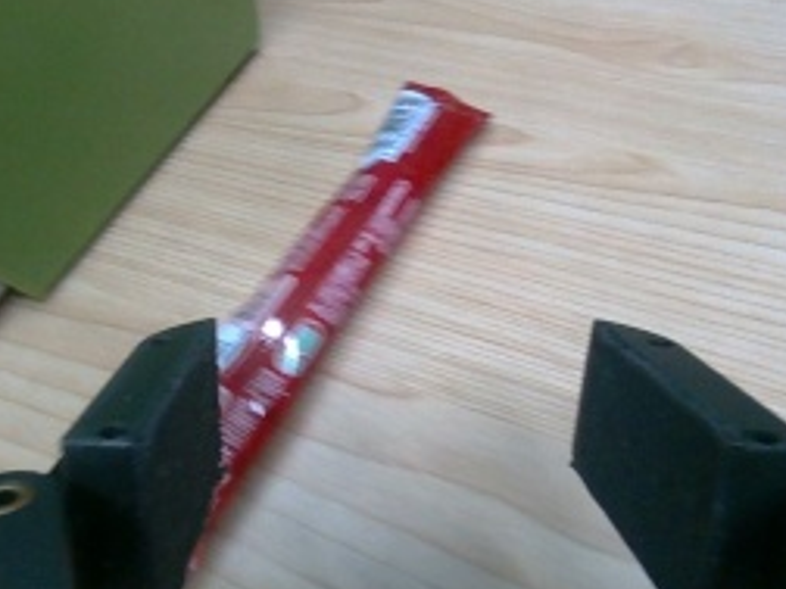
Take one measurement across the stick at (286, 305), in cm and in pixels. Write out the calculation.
Physical size ≈ 2.0 cm
Opposite edges: (259, 287), (334, 337)
Apparent size = √((334 − 259)² + (337 − 287)²) = 90 px
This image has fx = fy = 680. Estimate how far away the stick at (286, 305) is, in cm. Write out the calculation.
Distance from the camera = focal length × physical size ÷ apparent size = 680 × 2.0 ÷ 90 = 15.1 cm
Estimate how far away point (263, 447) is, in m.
0.13
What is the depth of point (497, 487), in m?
0.13
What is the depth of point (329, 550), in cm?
12.3
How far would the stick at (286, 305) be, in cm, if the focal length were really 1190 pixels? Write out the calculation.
Distance from the camera = focal length × physical size ÷ apparent size = 1190 × 2.0 ÷ 90 = 26.4 cm
